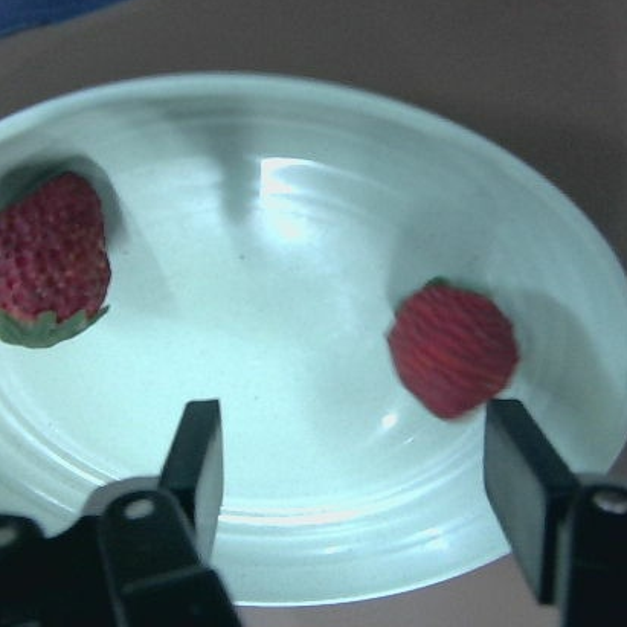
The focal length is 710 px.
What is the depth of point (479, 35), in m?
0.143
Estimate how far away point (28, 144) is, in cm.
14.3
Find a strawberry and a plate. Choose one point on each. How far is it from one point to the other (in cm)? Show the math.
Strawberry: pixel (35, 261), depth ≈ 15.0 cm
Plate: pixel (279, 206), depth ≈ 16.3 cm
Difference in the image plane ≈ 5.2 cm
Depth difference = 16.3 - 15.0 = 1.3 cm
Straight-line distance = √(difference in the image plane² + depth difference²) = √(5.2² + 1.3²) = 5.4 cm
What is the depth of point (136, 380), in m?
0.205
